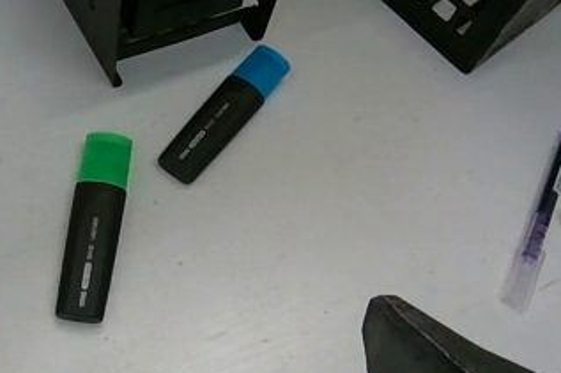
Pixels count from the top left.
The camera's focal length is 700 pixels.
**Question:** the blue-capped marker at x=223, y=115 broader than 40 millimeters
**Answer:** no

**Question:** So how far is the blue-capped marker at x=223, y=115 from the green-capped marker at x=91, y=230?
**Answer:** 107 millimeters

**Question:** depth from camera for the green-capped marker at x=91, y=230
**Answer:** 355 millimeters

